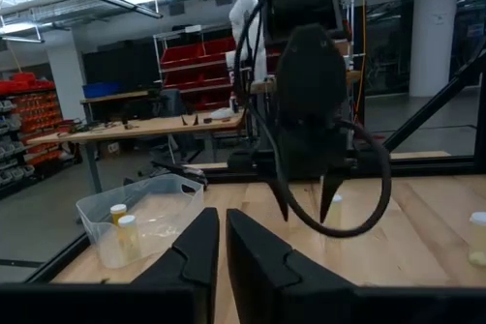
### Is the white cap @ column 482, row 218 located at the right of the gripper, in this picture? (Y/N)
Y

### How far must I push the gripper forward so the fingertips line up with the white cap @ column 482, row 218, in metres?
0.23 metres in the pointing direction.

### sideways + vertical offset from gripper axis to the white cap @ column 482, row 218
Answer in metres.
Move the gripper 0.32 metres to the right and 0.12 metres down.

